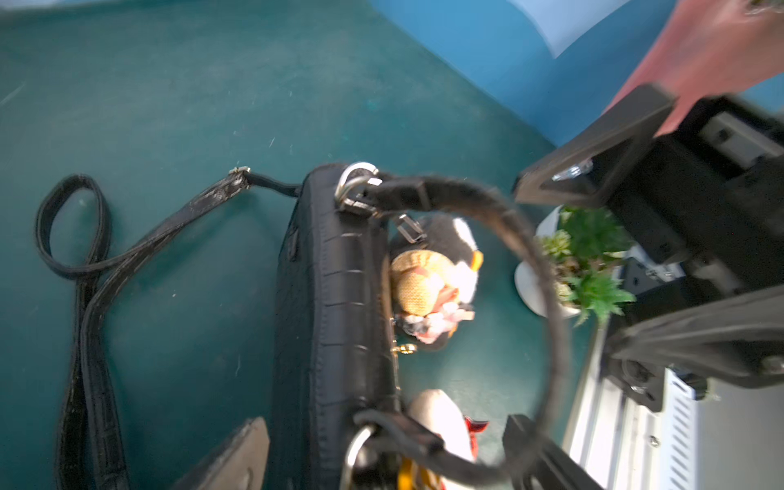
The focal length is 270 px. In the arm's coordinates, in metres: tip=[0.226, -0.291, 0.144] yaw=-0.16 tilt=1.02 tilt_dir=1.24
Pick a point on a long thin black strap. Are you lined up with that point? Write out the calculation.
Long thin black strap: pixel (88, 417)
Spot straight below the gripper: (388, 411)
Offset right in the image ≈ -0.156 m
Offset up in the image ≈ 0.000 m
Image right, in the arm's axes = (cos(yaw), sin(yaw)) = (cos(-0.16), sin(-0.16)) = (0.987, -0.159)
Image up, in the arm's axes = (-sin(yaw), cos(yaw)) = (0.159, 0.987)
Move = offset right * image right + offset up * image up = -0.156 * (0.987, -0.159) + 0.000 * (0.159, 0.987) = (-0.154, 0.025) m
Goal = tip + move = (0.226, -0.291) + (-0.154, 0.025) = (0.072, -0.266) m
Distance to move = sqrt((-0.154)^2 + 0.025^2) = 0.156 m
Lined up (within 0.02 m)? 0.156 >= 0.02, so no
